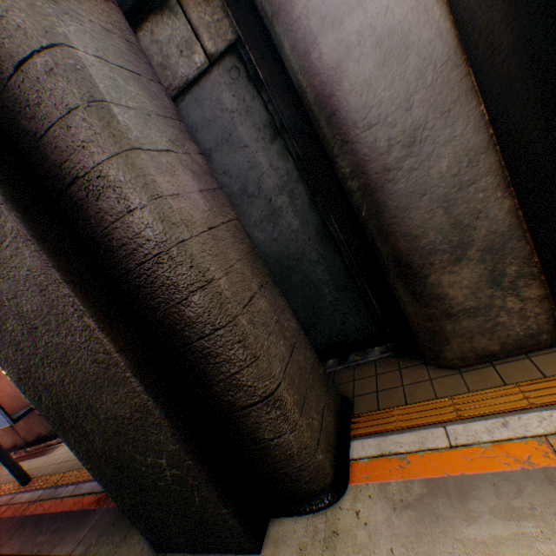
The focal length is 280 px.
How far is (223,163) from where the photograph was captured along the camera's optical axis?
165 inches

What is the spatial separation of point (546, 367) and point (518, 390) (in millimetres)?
423

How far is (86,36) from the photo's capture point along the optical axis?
88.3 inches

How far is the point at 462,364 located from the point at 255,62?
14.5ft

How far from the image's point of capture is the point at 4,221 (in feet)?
6.66

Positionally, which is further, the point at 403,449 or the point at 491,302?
the point at 491,302

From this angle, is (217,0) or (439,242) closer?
(439,242)

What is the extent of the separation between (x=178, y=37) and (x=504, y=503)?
19.7 ft

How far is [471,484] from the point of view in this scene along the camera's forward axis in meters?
2.33

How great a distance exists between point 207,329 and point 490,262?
2961 millimetres

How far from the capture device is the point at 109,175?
2.14m

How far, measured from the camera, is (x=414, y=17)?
2418mm

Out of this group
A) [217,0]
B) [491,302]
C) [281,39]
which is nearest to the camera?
[281,39]

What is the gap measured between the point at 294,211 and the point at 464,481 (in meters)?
3.54

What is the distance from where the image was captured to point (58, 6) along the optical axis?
2.11 meters

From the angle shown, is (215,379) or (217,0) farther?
(217,0)

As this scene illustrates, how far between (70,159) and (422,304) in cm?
372

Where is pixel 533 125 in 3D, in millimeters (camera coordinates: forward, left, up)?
(2729, -2511, 1496)

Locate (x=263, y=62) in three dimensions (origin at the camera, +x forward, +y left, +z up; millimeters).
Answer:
(3283, 169, 2550)

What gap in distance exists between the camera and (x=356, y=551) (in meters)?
2.31

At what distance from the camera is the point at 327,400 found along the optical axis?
3.42 metres

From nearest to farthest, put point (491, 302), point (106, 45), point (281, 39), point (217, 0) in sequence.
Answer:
point (106, 45), point (281, 39), point (491, 302), point (217, 0)

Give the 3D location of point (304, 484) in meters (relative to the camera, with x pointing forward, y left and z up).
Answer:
(2.78, -0.26, -2.06)
